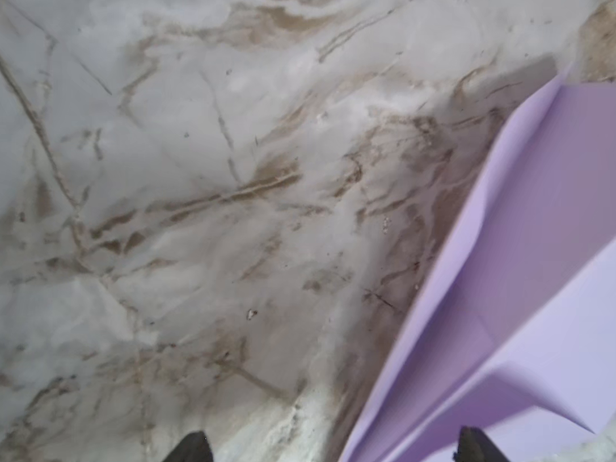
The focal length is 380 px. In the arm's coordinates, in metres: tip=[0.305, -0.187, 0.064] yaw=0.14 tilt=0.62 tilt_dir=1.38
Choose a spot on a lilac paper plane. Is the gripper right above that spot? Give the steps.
Lilac paper plane: pixel (606, 230)
Spot straight below the gripper: (299, 396)
Gap right in the picture ~ 0.089 m
Gap up in the picture ~ 0.055 m
Picture right, in the arm's axes = (cos(yaw), sin(yaw)) = (cos(0.14), sin(0.14)) = (0.990, 0.140)
Picture up, in the arm's axes = (-sin(yaw), cos(yaw)) = (-0.140, 0.990)
Move = gap right * picture right + gap up * picture up = 0.089 * (0.990, 0.140) + 0.055 * (-0.140, 0.990) = (0.080, 0.067) m
Goal = tip + move = (0.305, -0.187) + (0.080, 0.067) = (0.385, -0.120) m
Length of the move = sqrt(0.080**2 + 0.067**2) = 0.104 m
Lined up (within 0.02 m)? 0.104 >= 0.02, so no
